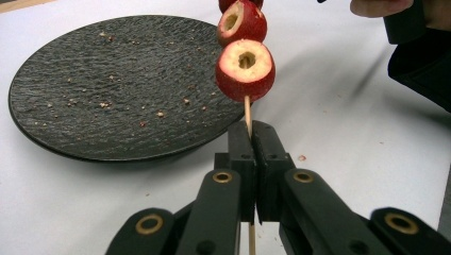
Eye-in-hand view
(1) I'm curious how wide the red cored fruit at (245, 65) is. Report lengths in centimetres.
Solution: 2.4 cm.
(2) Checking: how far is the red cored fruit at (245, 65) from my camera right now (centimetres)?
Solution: 9.9 cm.
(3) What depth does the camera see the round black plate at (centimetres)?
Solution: 19.9 cm.
